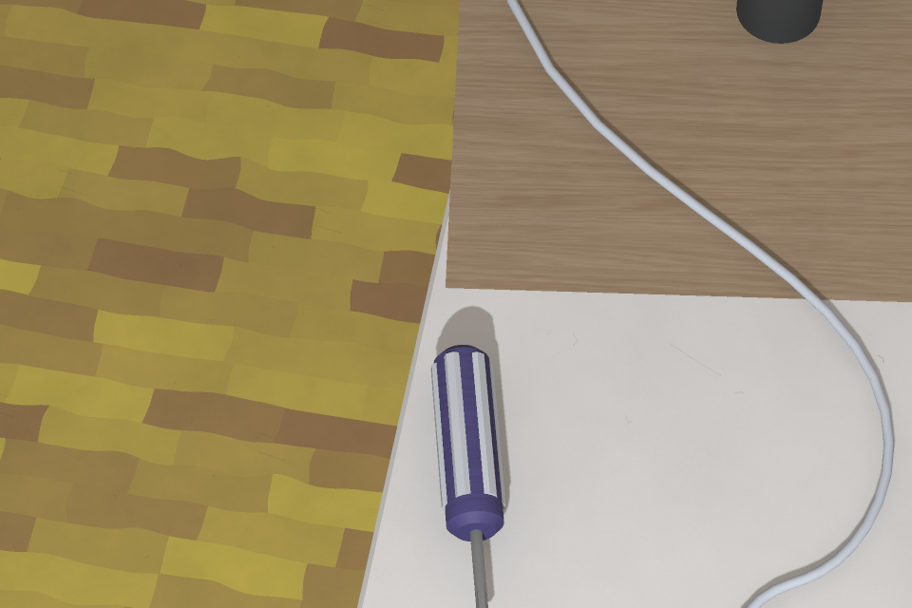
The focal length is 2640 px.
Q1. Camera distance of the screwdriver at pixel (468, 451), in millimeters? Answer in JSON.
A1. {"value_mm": 927}

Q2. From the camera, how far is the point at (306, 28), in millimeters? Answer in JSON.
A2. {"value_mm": 1973}

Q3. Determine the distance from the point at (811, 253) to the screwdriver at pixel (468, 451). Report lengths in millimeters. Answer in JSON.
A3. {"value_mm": 163}

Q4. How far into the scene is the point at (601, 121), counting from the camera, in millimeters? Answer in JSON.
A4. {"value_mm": 1029}

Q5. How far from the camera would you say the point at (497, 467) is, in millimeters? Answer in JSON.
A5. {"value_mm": 931}

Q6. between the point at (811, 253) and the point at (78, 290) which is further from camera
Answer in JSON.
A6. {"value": "point at (78, 290)"}

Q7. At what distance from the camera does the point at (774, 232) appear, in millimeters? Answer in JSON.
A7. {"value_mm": 1000}

